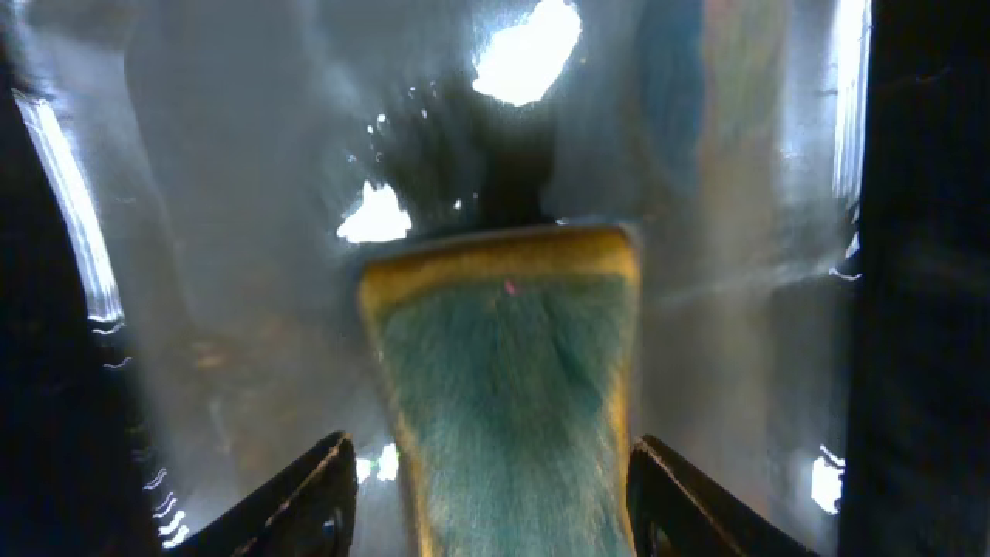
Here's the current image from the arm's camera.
How far ahead of your fingertips is the sponge @ (503,386), counting only the way the gripper faces? Approx. 29 mm
The gripper should point straight at the black tray @ (232,232). How far must it move in each in-plane direction? 59 mm left, 33 mm up
Forward distance along the tool axis, fingertips to the black tray @ (232,232)? Approx. 36 mm
Which direction and how far sideways to align the fingertips with the sponge @ (503,386)? 3 mm right
